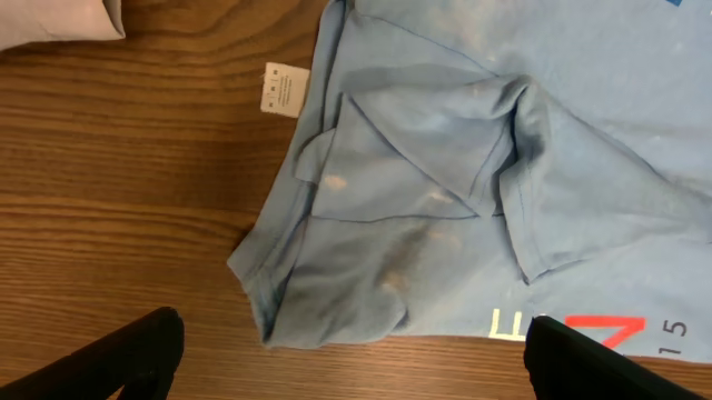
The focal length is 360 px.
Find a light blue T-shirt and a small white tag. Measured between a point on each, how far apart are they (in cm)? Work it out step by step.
Light blue T-shirt: at (491, 199), depth ≈ 18.7 cm
Small white tag: at (285, 77), depth ≈ 19.7 cm
Difference in the image plane ≈ 12.8 cm
Depth difference = 19.7 - 18.7 = 1.0 cm
Distance = √(difference in the image plane² + depth difference²) = √(12.8² + 1.0²) = 12.8 cm
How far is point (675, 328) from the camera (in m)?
0.24
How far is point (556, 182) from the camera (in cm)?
19.6
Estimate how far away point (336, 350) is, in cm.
24.1
